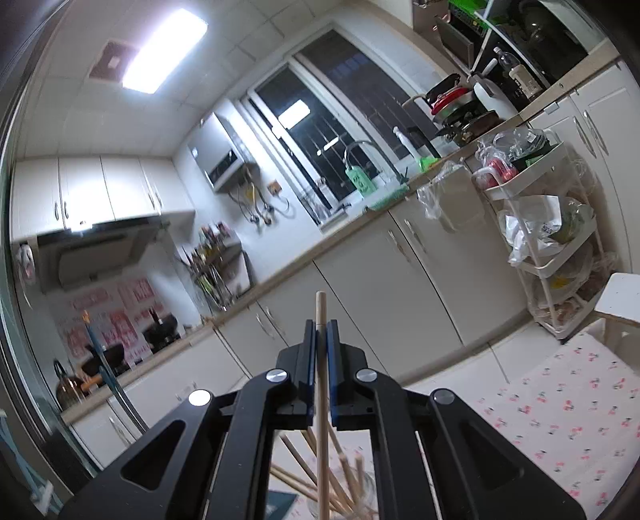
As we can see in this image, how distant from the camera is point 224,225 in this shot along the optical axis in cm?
175.6

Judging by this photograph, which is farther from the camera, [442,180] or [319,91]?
[319,91]

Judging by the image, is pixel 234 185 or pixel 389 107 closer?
pixel 389 107

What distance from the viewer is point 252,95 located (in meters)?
1.62

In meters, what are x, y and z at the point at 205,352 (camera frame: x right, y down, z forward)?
(-0.632, 0.460, 1.180)

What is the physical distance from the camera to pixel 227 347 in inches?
51.97

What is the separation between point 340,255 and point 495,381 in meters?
0.82

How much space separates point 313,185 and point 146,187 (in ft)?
4.30

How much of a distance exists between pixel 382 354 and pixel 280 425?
3.564ft

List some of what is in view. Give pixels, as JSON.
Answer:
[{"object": "wooden chopstick", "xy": [321, 400]}, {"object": "white stool", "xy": [620, 296]}, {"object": "glass jar", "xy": [370, 500]}]

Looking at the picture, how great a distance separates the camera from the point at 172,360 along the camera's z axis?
3.214 ft

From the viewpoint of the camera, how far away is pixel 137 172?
1.43 metres

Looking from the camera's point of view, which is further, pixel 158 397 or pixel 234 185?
pixel 234 185

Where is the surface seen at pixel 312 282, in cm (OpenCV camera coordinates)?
(-4.0, 6.1, 107.0)

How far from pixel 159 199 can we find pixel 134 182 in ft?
0.86

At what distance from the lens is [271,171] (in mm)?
1597

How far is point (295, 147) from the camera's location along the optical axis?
5.346 ft

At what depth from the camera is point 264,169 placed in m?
1.60
